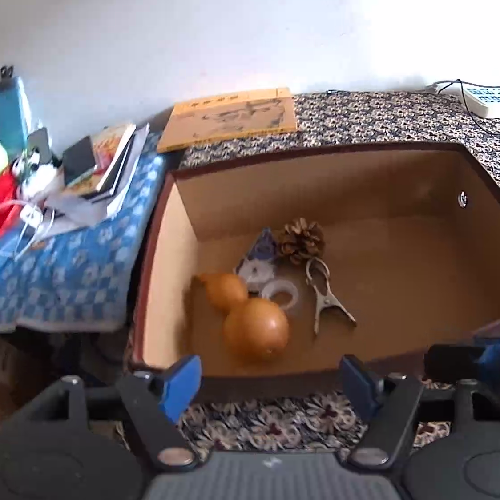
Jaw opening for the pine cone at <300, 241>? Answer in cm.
4.9 cm
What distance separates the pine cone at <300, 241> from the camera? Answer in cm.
33.1 cm
